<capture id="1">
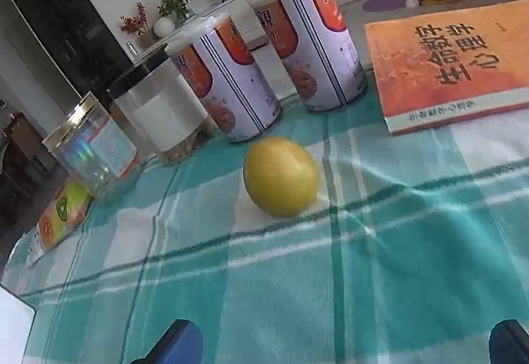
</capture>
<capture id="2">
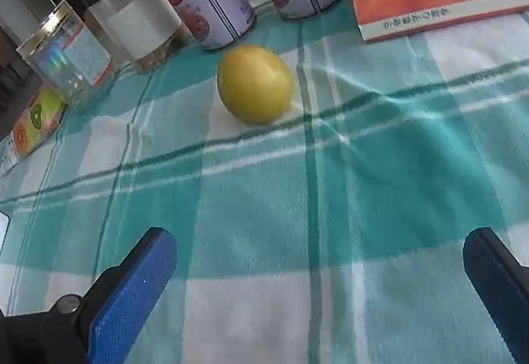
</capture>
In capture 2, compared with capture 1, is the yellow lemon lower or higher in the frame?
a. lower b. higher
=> b
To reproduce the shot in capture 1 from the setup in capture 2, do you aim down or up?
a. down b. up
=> b
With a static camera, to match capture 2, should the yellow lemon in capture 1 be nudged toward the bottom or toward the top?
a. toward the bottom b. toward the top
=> b
